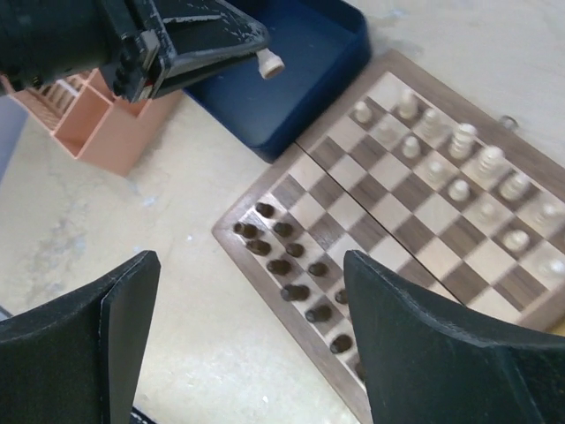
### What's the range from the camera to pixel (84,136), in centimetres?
roughly 50.5 centimetres

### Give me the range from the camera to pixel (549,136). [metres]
roughly 0.382 metres

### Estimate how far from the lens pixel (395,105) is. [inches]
roughly 16.1 inches

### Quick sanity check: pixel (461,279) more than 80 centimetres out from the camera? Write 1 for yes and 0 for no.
0

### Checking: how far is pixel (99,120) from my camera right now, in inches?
roughly 19.9 inches

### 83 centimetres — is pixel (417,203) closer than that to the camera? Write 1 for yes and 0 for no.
1

